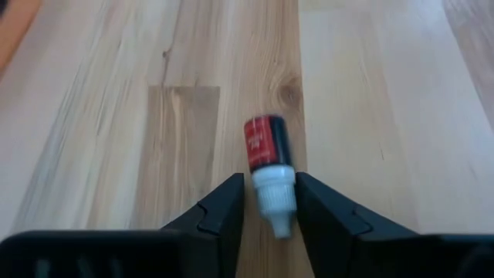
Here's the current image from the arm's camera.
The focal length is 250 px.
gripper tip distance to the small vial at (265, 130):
2.5 cm
